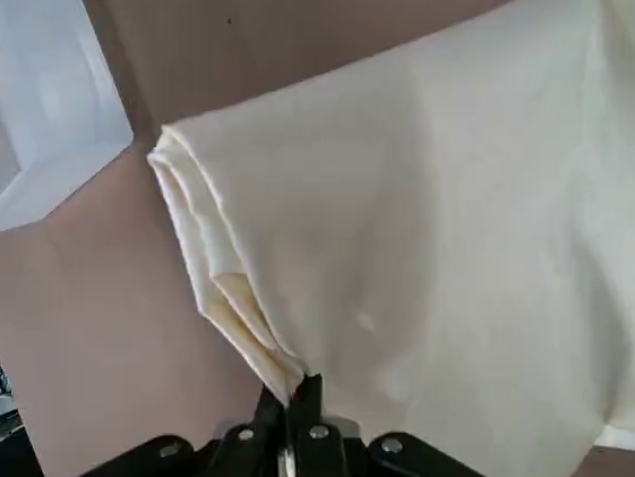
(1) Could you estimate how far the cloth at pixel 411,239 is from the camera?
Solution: Around 19.0 centimeters.
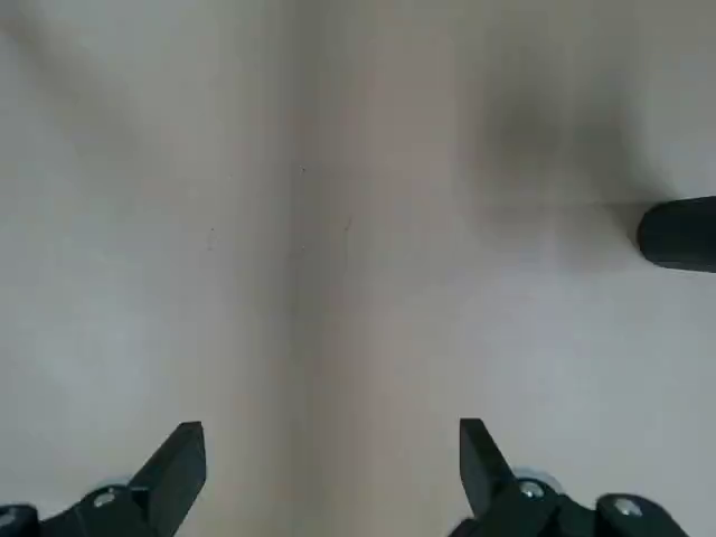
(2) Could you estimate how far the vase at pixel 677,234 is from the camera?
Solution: Around 51.9 centimeters.
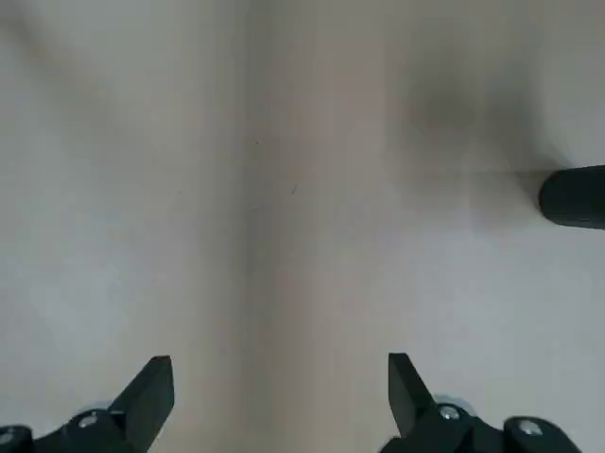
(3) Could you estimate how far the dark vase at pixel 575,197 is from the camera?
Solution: Around 51.5 centimeters.
